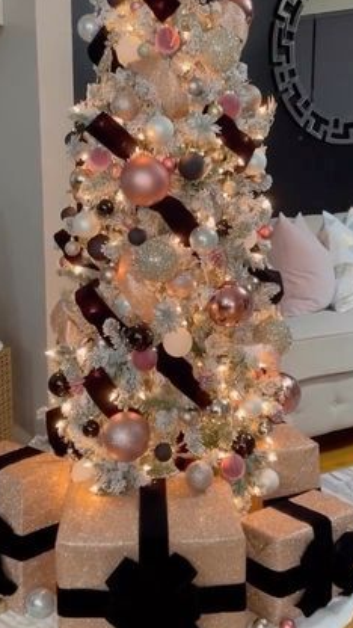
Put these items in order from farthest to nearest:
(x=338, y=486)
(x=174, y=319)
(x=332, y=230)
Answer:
(x=332, y=230) > (x=338, y=486) > (x=174, y=319)

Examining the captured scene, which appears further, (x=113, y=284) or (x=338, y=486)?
(x=338, y=486)

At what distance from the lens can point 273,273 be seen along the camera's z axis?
2.41 meters

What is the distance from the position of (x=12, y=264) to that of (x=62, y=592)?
4.78 ft

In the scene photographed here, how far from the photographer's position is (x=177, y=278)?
2048 millimetres

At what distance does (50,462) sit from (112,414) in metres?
0.28

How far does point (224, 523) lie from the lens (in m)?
1.96

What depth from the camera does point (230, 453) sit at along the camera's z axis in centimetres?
218

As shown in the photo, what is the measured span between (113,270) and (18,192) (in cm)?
98

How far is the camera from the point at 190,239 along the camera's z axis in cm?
202

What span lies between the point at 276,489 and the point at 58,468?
2.01ft

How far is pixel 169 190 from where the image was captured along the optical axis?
6.74 ft

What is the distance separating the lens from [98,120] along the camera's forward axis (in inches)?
79.7

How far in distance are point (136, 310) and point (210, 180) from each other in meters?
0.39

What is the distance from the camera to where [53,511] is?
215 cm

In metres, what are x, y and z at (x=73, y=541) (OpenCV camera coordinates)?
(-0.23, 0.51, 1.90)

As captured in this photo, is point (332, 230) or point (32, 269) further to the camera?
point (332, 230)

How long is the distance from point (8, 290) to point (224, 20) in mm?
1447

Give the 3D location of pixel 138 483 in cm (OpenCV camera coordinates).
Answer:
(-10, 43, 214)

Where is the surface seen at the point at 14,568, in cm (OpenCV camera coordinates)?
(-42, 65, 216)

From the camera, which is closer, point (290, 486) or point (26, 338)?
point (290, 486)

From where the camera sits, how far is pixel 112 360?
2108mm

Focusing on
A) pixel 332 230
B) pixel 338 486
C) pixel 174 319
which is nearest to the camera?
pixel 174 319
